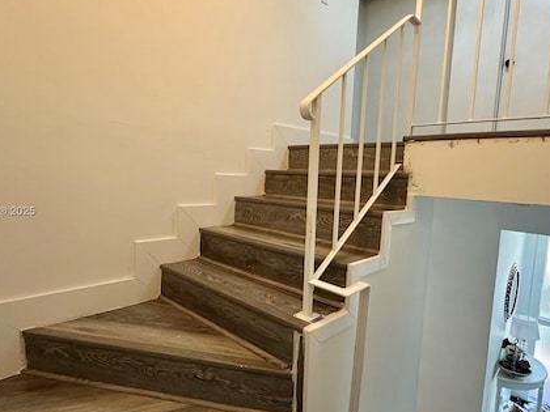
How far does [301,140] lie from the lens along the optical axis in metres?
2.74

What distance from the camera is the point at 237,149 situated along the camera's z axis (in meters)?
2.28

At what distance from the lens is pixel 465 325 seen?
3.08 meters

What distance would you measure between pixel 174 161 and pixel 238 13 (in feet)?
3.46

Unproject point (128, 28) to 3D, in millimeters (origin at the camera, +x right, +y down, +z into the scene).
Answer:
(-713, -872, 1734)

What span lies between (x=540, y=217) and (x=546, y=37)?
4.95 feet

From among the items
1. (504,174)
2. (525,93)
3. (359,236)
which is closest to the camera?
(504,174)

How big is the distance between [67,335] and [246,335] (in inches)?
28.8

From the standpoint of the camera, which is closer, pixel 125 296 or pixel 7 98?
pixel 7 98

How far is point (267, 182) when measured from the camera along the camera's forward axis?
2403 mm

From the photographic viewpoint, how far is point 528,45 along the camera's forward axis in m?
2.90

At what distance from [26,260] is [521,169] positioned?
6.74 feet

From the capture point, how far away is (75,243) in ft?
5.36

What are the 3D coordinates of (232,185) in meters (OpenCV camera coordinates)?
(-0.27, -0.13, 2.25)

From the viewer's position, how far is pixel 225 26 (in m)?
2.15

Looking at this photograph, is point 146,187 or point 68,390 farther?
point 146,187

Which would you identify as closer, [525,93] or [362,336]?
[362,336]

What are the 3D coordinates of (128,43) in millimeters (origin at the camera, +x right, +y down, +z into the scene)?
(-715, -797, 1737)

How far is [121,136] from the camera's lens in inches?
68.6

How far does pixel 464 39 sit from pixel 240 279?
126 inches

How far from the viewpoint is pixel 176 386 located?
132 centimetres

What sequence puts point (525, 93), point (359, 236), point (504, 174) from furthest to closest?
point (525, 93), point (359, 236), point (504, 174)

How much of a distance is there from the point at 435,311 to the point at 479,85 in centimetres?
218
